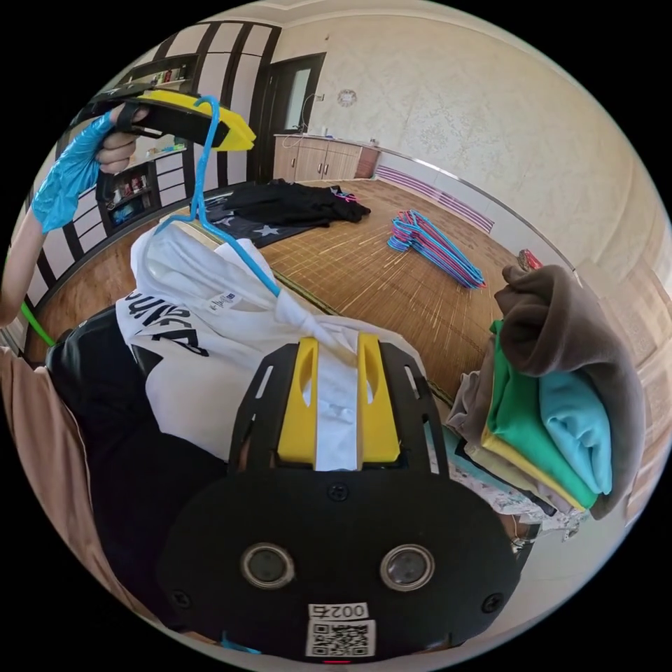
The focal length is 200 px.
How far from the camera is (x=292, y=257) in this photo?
49.0 cm

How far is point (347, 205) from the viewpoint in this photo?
754 mm

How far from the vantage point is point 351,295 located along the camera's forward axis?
1.460 ft

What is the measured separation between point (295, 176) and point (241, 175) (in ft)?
5.30

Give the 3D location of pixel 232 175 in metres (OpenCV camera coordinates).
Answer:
(-1.863, -2.884, 2.437)

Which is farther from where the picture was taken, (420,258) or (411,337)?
(420,258)

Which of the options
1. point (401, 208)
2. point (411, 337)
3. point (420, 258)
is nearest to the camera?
point (411, 337)

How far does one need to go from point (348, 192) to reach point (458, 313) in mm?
1174

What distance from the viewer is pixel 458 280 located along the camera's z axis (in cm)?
64.4

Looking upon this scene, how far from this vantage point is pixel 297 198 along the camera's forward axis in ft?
2.46

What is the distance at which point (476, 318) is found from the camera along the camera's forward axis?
0.54 m

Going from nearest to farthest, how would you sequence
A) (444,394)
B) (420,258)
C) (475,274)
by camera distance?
1. (444,394)
2. (475,274)
3. (420,258)

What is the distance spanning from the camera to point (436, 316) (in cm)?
48.3

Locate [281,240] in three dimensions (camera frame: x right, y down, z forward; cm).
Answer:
(-17.1, -29.8, 53.5)

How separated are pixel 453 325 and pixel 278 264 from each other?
485 mm

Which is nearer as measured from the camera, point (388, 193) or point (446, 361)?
point (446, 361)

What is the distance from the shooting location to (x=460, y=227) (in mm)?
1370

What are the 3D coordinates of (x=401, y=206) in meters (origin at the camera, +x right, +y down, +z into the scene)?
(0.466, -0.993, 1.230)

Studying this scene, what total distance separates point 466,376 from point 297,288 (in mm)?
407

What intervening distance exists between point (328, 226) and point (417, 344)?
539 mm

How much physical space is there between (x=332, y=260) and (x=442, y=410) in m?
0.45

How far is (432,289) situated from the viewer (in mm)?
562

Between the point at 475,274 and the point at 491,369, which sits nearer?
the point at 491,369
